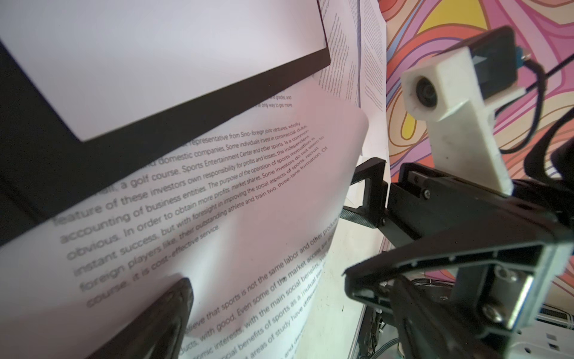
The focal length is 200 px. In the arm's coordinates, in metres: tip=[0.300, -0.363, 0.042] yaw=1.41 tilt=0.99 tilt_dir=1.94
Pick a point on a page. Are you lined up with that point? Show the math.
Page: at (224, 216)
Going straight down, the gripper lands at: (229, 266)
Offset right in the image ~ -0.003 m
Offset up in the image ~ 0.029 m
Image right, in the arm's axes = (cos(yaw), sin(yaw)) = (cos(1.41), sin(1.41)) = (0.160, 0.987)
Image up, in the arm's axes = (-sin(yaw), cos(yaw)) = (-0.987, 0.160)
Move = offset right * image right + offset up * image up = -0.003 * (0.160, 0.987) + 0.029 * (-0.987, 0.160) = (-0.029, 0.002) m
New position = tip + move = (0.300, -0.363) + (-0.029, 0.002) = (0.271, -0.361) m
Length of the move = sqrt((-0.029)**2 + 0.002**2) = 0.029 m
Lined up (within 0.02 m)? 0.029 >= 0.02, so no
